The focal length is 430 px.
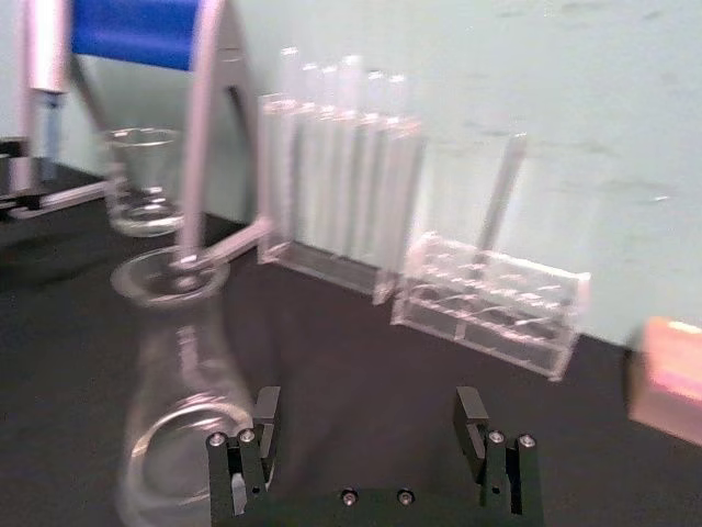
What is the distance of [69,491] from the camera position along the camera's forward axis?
252 mm

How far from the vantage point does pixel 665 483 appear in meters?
0.297

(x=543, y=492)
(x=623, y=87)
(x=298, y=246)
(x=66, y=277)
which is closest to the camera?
(x=543, y=492)

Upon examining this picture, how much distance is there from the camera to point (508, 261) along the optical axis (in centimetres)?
44.0

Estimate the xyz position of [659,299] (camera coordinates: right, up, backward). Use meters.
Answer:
(0.289, -0.033, -0.397)

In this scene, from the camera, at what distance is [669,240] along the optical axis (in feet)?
1.228

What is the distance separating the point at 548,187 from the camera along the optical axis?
1.324 ft

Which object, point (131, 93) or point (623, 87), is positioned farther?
point (131, 93)

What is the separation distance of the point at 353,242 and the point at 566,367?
26.5cm

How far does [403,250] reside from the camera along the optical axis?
50.8 centimetres

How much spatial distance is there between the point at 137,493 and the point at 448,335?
11.06 inches

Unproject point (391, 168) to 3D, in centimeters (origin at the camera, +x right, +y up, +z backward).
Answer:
(4.6, 10.3, -46.6)

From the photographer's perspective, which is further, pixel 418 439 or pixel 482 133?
pixel 482 133

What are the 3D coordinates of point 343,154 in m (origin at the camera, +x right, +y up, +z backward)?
(-0.005, 0.121, -0.478)

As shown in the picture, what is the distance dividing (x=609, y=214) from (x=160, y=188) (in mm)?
496

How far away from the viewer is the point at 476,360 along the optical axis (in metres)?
0.389

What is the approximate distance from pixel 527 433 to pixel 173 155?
485 mm

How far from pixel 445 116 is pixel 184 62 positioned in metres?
0.261

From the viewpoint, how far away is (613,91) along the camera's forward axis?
1.150 ft

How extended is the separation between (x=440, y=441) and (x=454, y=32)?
0.348m

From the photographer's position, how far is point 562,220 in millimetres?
410

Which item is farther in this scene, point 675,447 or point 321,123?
point 321,123

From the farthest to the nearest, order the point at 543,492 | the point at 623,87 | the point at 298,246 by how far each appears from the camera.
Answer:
the point at 298,246 > the point at 623,87 > the point at 543,492
